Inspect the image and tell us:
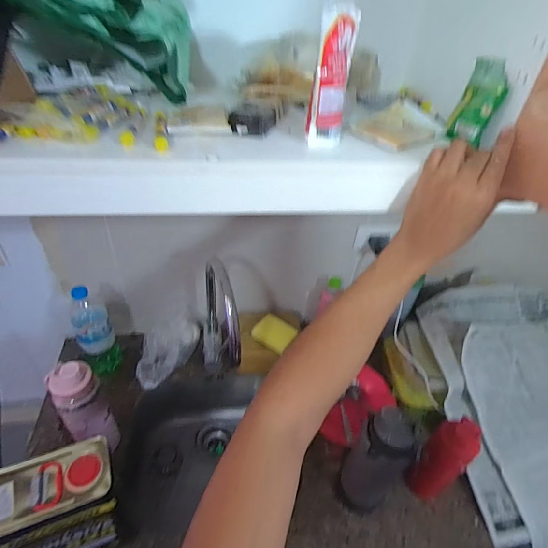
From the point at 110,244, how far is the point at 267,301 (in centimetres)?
40.0

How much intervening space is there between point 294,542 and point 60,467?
43.7cm

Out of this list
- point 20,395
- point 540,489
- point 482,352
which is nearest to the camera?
point 540,489

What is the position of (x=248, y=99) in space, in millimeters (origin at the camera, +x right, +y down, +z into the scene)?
(-35, -236, 490)

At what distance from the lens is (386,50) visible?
0.624 metres

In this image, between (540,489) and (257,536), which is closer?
(257,536)

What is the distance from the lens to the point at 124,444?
0.790 m

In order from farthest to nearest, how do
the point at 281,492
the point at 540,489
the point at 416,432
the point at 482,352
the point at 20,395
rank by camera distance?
the point at 20,395 > the point at 482,352 > the point at 540,489 > the point at 416,432 > the point at 281,492

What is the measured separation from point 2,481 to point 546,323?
48.29 inches

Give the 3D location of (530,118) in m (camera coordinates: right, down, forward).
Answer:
(0.274, -0.167, 0.390)

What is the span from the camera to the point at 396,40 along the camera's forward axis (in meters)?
0.614

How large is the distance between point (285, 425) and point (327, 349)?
91 mm

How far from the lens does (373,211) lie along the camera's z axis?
46.4 centimetres

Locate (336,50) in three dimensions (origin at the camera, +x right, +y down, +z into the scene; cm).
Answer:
(6.5, -23.5, 38.0)

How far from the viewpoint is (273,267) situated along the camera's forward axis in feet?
3.082

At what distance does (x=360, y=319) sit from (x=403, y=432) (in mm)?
271

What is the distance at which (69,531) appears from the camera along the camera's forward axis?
0.537m

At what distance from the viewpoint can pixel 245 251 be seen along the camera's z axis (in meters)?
0.883

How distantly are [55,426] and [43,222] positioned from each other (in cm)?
44.5

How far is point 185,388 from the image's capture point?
93.0 centimetres

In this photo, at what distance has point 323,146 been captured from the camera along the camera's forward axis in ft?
1.447

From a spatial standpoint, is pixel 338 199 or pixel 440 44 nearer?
pixel 338 199
